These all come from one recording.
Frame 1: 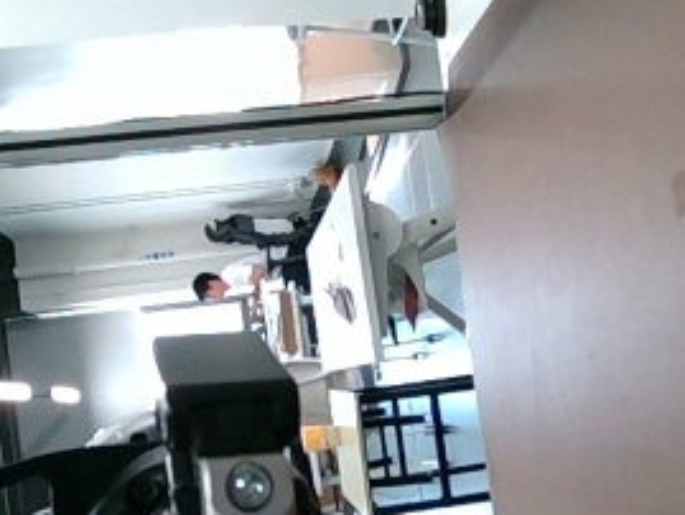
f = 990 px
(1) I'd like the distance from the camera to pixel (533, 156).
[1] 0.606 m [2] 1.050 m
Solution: 2
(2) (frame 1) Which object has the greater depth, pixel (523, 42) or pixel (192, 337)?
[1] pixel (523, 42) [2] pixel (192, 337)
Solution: 1
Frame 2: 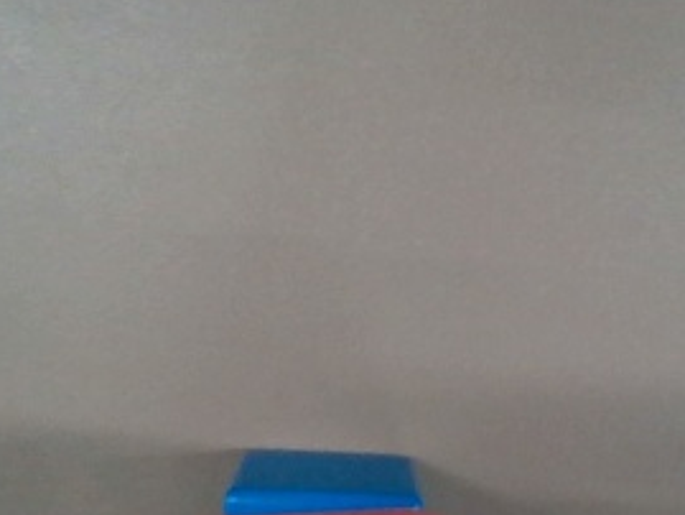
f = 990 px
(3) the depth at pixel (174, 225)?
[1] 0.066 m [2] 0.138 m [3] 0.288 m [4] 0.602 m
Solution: 3
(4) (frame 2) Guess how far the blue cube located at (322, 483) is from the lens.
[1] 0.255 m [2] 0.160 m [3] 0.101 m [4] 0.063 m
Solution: 1
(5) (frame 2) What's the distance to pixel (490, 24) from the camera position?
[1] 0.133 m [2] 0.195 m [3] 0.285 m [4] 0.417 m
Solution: 3
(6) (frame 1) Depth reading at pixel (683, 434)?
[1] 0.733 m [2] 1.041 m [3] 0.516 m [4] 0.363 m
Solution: 1
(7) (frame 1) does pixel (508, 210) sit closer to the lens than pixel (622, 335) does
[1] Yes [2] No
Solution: 2
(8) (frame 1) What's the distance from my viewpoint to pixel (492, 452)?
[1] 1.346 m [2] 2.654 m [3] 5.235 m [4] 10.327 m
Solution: 1
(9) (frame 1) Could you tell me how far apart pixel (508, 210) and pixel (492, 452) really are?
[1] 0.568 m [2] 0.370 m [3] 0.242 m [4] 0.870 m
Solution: 2
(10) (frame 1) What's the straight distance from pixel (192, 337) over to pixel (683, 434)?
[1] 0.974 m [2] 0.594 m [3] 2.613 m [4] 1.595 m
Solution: 2
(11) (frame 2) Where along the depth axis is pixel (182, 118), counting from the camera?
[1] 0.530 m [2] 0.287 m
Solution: 2
